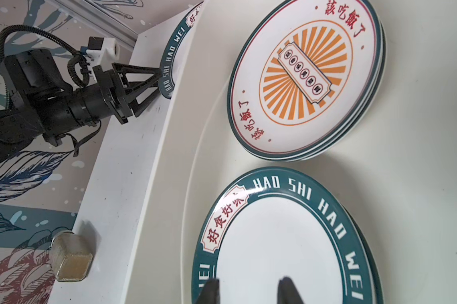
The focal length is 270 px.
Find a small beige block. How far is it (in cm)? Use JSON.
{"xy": [71, 256], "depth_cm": 48.5}
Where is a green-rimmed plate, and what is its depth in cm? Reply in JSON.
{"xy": [279, 229], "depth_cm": 25.2}
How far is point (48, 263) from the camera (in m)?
0.650
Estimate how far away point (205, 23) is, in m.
0.328
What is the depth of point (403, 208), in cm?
20.3
